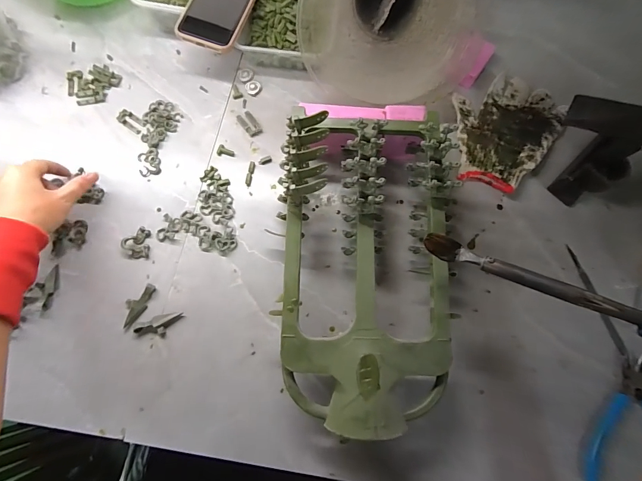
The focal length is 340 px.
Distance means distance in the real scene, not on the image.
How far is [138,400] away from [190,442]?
76 millimetres

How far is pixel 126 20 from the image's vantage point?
551mm

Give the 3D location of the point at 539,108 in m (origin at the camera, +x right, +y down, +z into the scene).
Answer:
(0.333, -0.202, 0.509)

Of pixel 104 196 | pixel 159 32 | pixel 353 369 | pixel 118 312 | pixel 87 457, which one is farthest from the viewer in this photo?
pixel 87 457

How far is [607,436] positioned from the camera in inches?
14.89

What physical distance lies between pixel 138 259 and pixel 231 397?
0.207 m

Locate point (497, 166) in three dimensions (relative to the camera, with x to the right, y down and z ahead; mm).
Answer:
(248, -103, 473)

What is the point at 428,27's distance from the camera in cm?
46.1

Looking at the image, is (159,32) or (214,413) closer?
(214,413)

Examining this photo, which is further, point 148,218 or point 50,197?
point 148,218

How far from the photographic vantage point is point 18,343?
1.327 feet

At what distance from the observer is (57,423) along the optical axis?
1.252ft

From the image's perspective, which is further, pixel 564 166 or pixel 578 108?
pixel 564 166

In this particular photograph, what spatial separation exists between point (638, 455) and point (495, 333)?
180 mm

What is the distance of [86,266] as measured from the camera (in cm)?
44.0

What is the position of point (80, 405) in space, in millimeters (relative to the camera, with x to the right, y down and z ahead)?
(-267, 183, 389)

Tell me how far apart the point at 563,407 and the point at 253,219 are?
43.1cm

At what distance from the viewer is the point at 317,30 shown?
419mm

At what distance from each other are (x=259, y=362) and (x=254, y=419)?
0.194ft

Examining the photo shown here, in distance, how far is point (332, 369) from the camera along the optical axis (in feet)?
1.120

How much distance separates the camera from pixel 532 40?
1.868 ft

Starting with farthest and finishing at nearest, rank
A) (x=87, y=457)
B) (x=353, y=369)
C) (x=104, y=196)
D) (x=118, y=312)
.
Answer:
(x=87, y=457)
(x=104, y=196)
(x=118, y=312)
(x=353, y=369)

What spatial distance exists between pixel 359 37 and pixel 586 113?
32.1 cm
